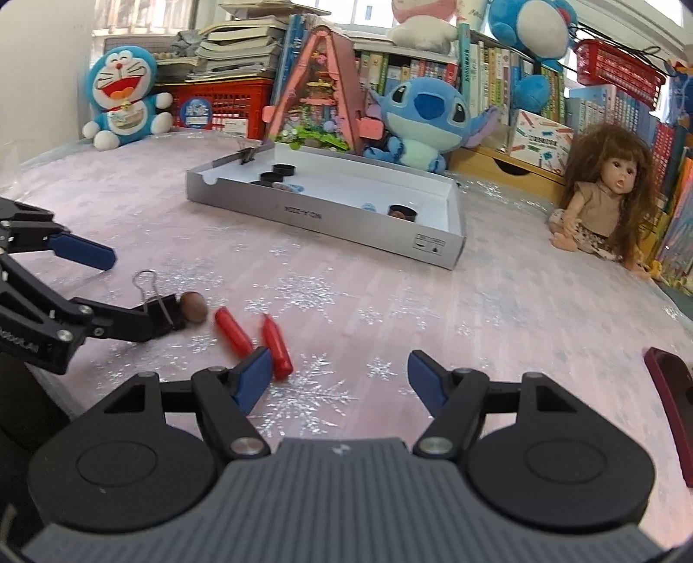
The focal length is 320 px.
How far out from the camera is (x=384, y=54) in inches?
20.54

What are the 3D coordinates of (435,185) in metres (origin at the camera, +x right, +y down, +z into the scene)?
(0.143, -0.138, 0.467)

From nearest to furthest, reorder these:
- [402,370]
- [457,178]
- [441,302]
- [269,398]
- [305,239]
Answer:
[269,398], [402,370], [441,302], [305,239], [457,178]

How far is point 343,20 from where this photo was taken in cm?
71.9

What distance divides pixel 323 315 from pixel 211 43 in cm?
68.3

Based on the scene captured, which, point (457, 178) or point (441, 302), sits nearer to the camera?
point (441, 302)

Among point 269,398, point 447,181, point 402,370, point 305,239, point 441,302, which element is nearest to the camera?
point 269,398

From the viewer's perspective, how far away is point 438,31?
49.3 centimetres

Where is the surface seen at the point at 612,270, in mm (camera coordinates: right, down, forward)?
(420, -9, 372)

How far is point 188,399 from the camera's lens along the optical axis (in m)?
0.080

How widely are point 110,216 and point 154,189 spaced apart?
0.272ft

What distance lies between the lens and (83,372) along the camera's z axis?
0.449 feet

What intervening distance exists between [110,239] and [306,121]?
38.6 cm

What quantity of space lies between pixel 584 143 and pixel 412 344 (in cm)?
46.9

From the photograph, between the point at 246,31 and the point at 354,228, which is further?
the point at 246,31

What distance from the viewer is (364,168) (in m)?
0.483

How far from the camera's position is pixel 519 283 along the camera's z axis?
29.3 centimetres

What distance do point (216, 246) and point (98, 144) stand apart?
0.553 m

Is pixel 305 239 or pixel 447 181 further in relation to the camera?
pixel 447 181

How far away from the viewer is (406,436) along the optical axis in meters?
0.148

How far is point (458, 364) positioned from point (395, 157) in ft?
1.231

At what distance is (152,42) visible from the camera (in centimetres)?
55.7

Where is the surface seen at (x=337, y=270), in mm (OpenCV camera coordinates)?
(-4, -5, 264)
